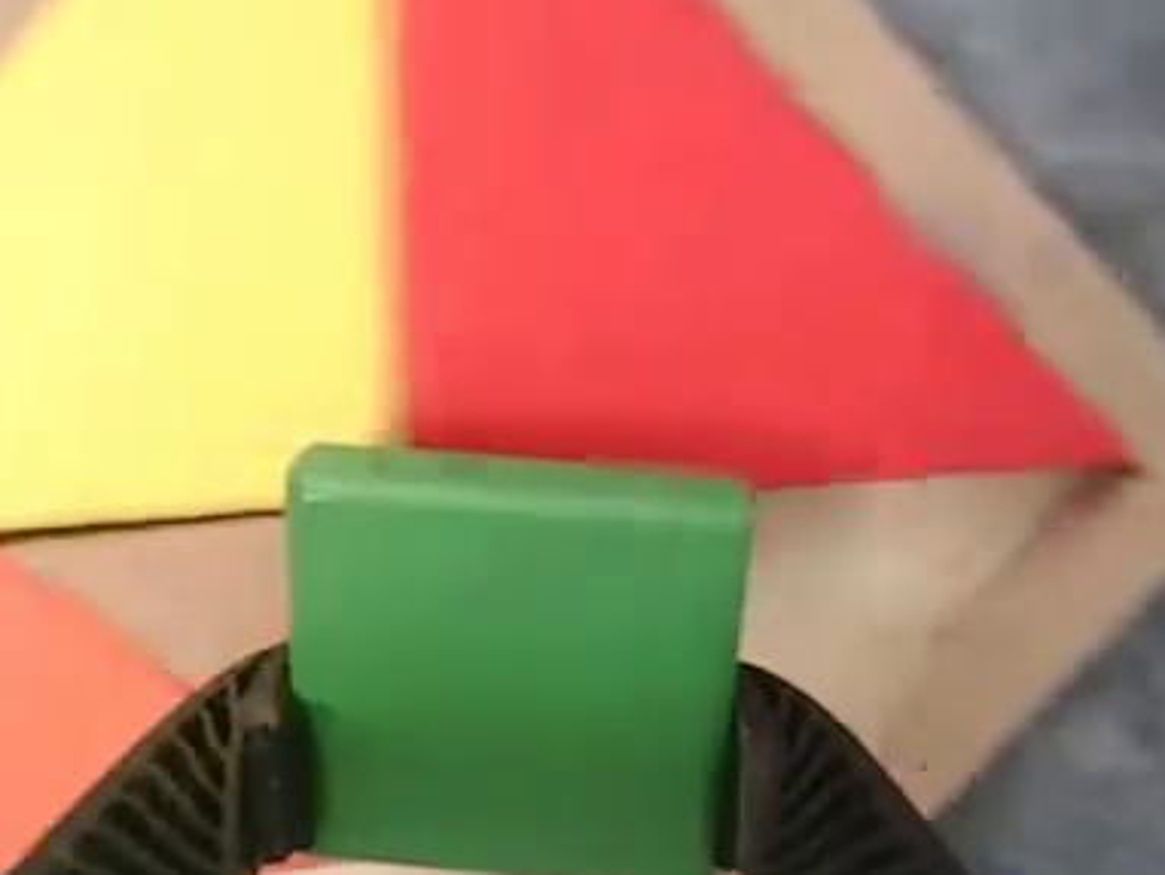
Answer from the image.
Q1. If the green square were pulled directly toward the yellow triangle near column 105, row 303, would it move to the right or left in the image?
A1. Left.

Q2. If I drag the green square straight away from the yellow triangle near column 105, row 303, which way does it move in the image, left or right?
A2. Right.

